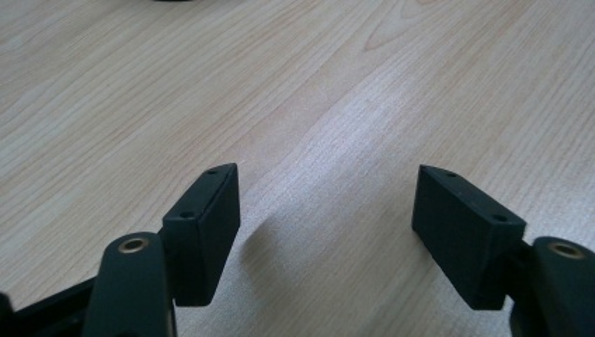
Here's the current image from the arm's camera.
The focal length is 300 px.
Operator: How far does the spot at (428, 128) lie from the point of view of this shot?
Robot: ~12.5 cm.
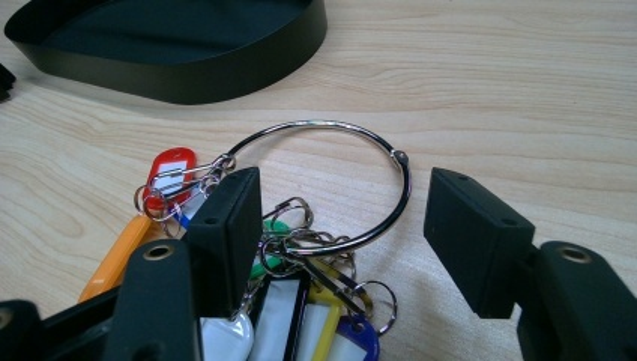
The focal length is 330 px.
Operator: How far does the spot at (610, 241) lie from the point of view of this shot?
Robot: ~11.5 cm.
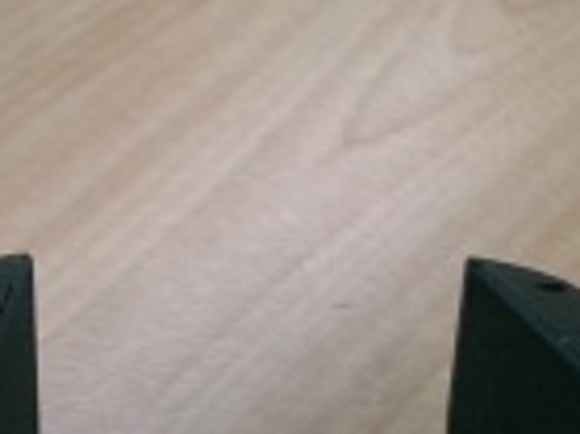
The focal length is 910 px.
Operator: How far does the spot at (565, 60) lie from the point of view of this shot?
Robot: ~17.8 cm.
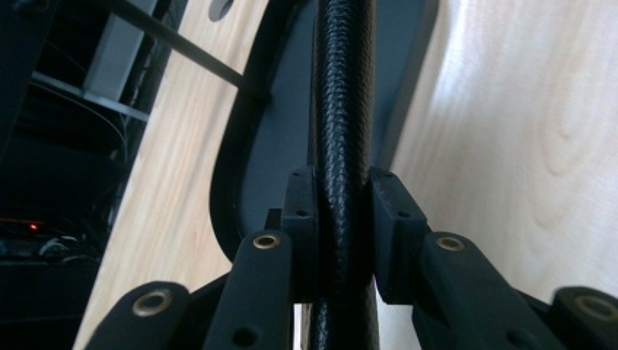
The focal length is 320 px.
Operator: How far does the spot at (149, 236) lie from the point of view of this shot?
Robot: ~38.4 cm.
